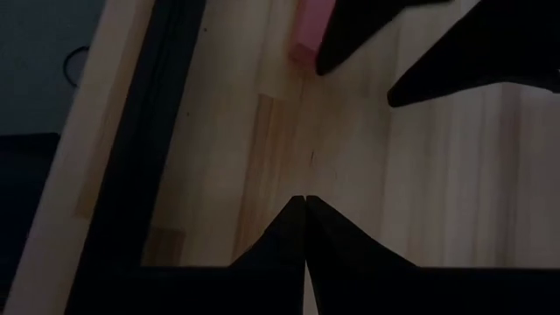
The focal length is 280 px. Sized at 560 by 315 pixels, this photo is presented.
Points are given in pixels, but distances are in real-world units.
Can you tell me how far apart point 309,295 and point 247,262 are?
0.366 ft

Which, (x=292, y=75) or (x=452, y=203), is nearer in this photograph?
(x=292, y=75)

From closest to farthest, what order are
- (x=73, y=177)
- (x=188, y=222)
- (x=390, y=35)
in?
(x=73, y=177), (x=188, y=222), (x=390, y=35)

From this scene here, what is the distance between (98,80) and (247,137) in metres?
0.070

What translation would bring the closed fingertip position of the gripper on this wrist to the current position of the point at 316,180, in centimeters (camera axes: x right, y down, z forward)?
(1.0, -0.7, 5.3)

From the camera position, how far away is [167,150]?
5.19 inches

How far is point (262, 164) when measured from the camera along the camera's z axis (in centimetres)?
15.1

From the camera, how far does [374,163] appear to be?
0.590 ft

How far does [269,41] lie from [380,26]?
6.5cm

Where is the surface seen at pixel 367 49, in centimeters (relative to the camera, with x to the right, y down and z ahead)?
(5.7, -7.3, 18.7)

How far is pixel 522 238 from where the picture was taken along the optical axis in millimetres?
231

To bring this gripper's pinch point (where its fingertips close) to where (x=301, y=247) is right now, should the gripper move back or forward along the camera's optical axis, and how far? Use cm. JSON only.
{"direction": "back", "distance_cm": 4.3}

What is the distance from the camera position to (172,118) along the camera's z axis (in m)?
0.132

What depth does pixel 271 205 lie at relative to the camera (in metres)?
0.151

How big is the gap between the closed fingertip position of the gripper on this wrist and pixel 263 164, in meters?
0.050

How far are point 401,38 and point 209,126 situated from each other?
0.151 metres

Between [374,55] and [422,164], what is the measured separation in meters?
0.081

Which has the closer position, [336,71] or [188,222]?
[188,222]

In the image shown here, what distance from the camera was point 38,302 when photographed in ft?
0.339

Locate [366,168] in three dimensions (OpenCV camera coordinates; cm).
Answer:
(5.2, 0.5, 17.7)

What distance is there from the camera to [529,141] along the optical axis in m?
0.248

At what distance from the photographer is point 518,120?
24.4 cm

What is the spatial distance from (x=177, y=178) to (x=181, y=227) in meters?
0.023

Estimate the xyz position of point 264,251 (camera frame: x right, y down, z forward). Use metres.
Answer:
(-0.004, 0.021, 0.064)

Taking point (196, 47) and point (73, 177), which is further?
point (196, 47)

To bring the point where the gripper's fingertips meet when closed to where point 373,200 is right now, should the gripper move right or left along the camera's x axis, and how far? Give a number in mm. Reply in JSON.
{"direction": "right", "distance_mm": 47}

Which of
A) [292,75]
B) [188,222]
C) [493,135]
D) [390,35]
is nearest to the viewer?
[188,222]
